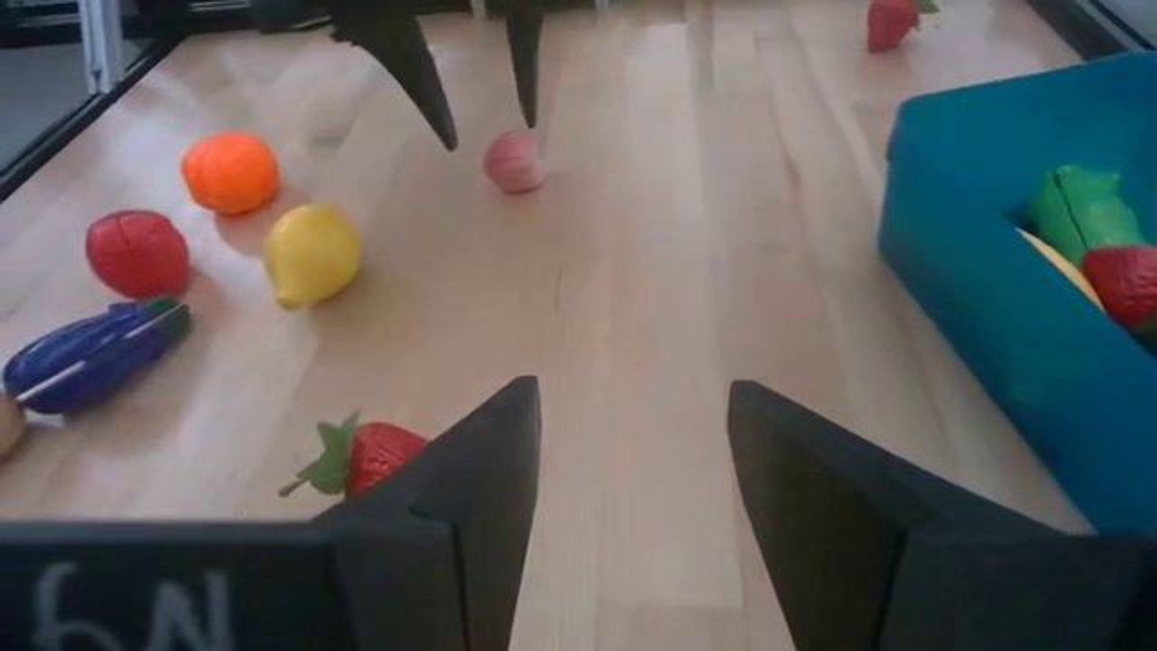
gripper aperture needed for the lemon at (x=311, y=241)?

4.5 cm

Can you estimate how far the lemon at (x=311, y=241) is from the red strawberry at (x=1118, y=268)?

32.7 cm

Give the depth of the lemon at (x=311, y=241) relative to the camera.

27.8 cm

